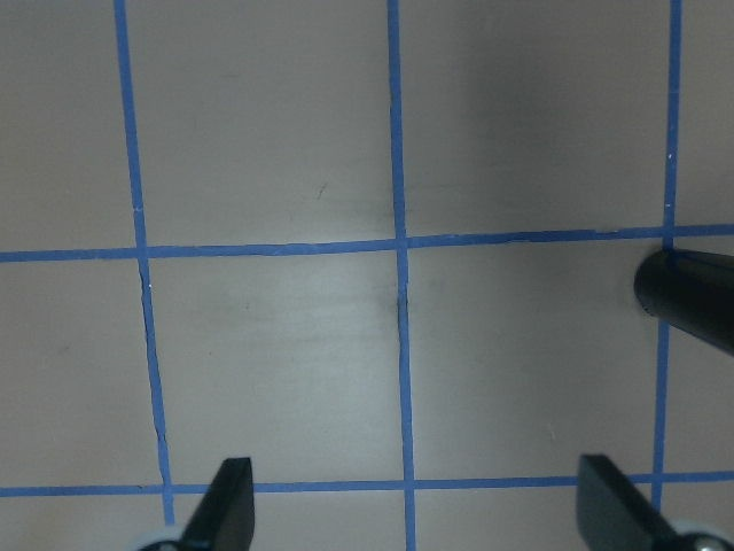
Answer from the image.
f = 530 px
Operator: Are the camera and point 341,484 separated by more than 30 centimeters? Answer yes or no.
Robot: yes
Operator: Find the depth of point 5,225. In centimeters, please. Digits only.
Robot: 49.5
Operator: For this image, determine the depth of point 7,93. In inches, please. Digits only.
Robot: 18.8
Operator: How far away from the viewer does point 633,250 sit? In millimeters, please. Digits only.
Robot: 483
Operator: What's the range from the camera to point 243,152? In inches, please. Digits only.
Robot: 18.9
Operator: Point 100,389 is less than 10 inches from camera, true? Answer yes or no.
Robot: no
